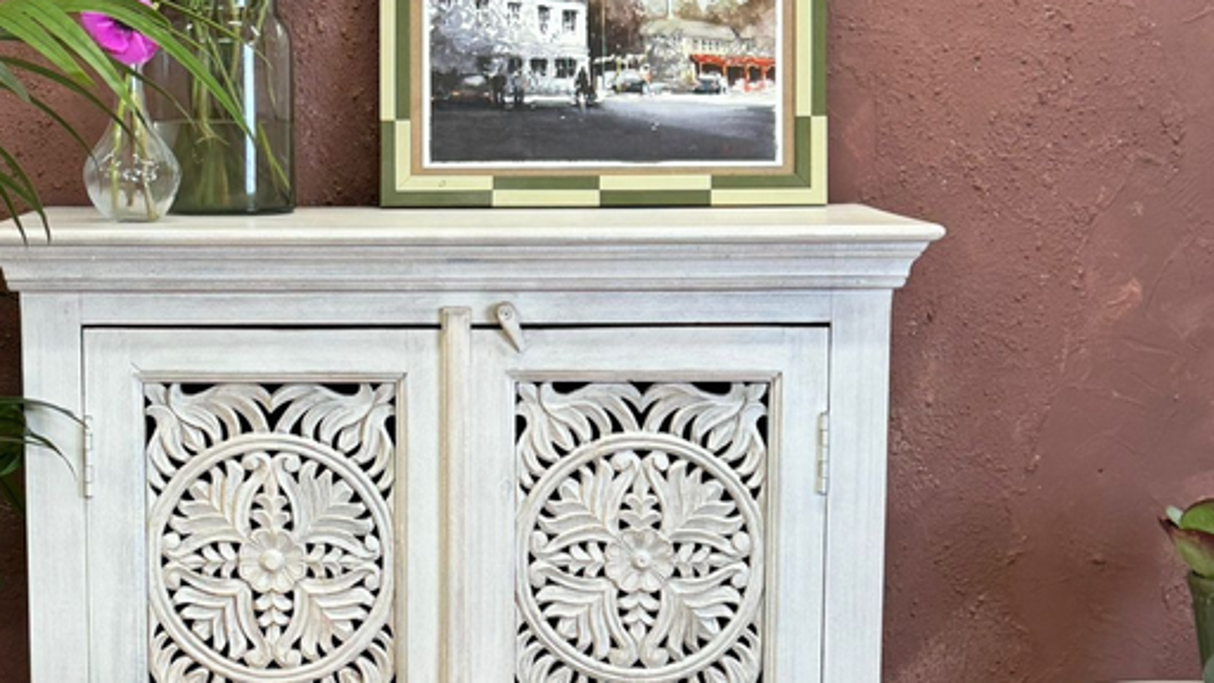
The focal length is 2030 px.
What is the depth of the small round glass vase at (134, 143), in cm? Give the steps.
Endpoints: (130, 73), (130, 221)
True size ~ 16.2 cm
Apparent size = 221 - 73 = 148 px
Distance from the camera = focal length * true size / apparent size = 2030 * 16.2 / 148 = 222.2 cm
